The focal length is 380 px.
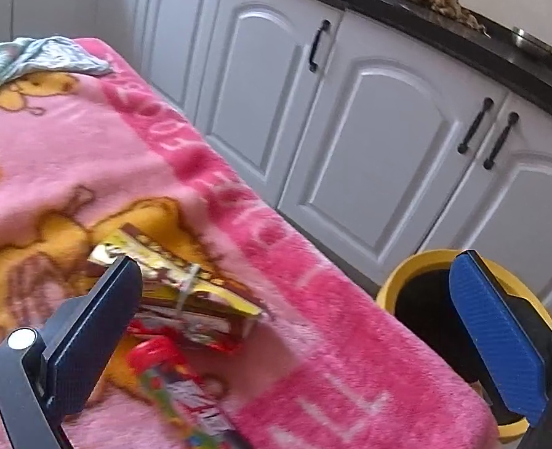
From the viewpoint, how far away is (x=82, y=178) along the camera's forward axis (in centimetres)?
32.8

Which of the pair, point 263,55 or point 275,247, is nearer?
point 275,247

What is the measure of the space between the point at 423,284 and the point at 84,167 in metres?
0.431

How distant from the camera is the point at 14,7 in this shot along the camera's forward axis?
3.506ft

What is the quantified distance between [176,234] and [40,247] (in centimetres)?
11.9

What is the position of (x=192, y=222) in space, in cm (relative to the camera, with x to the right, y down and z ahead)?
(-7.5, -0.1, 33.5)

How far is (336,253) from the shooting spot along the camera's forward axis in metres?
1.028

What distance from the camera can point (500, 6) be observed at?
891 mm

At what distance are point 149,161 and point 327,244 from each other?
0.723 metres

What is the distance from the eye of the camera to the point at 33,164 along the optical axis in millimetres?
324

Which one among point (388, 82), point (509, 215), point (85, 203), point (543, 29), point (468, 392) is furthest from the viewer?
point (543, 29)

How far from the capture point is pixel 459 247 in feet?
2.541

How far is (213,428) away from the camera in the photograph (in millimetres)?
188

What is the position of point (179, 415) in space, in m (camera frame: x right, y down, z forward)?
(-0.054, 0.110, 0.191)

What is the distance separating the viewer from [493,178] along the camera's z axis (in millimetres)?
663

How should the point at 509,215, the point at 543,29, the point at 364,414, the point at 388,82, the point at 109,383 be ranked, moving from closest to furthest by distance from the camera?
the point at 109,383
the point at 364,414
the point at 509,215
the point at 388,82
the point at 543,29

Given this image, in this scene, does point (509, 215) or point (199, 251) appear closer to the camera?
point (199, 251)

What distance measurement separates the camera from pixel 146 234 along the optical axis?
304mm

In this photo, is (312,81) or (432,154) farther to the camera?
(312,81)

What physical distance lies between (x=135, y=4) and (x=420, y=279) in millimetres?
1361

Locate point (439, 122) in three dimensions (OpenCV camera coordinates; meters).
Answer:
(0.330, -0.197, 0.695)

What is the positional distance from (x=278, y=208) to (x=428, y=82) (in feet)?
1.872

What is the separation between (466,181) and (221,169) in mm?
542
